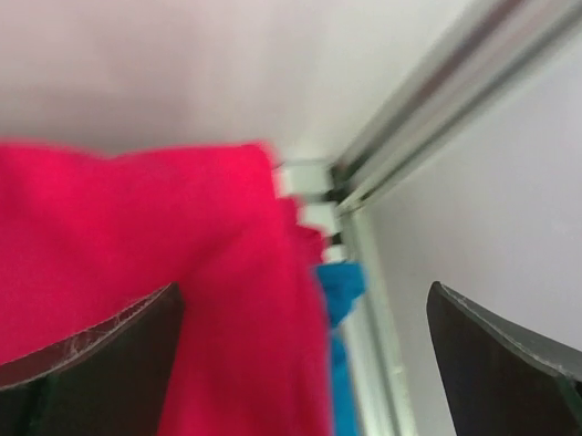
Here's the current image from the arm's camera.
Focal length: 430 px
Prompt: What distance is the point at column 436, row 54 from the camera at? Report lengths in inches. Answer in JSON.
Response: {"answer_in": 8.0}

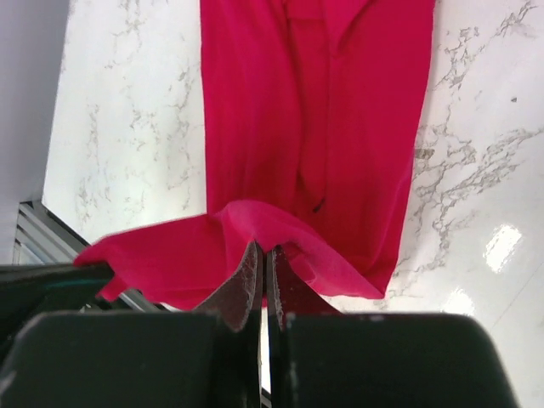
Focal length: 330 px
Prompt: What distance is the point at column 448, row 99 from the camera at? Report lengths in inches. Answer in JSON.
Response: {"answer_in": 9.8}

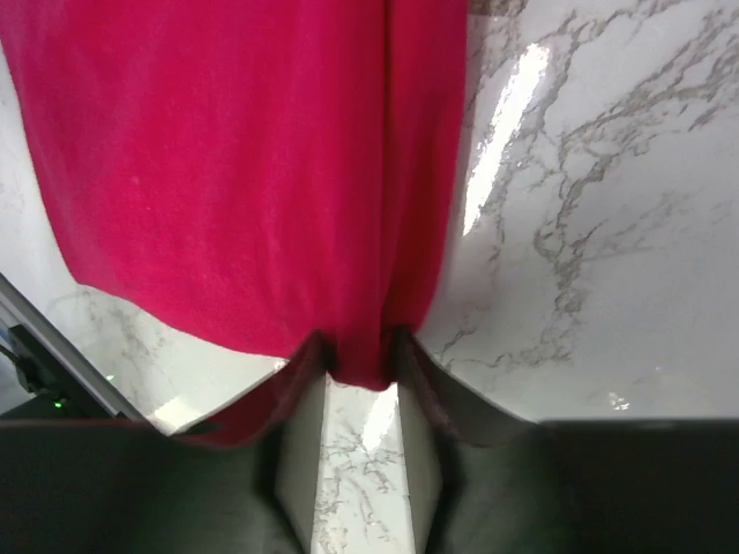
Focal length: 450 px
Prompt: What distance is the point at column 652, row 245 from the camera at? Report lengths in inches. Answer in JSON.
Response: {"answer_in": 4.0}

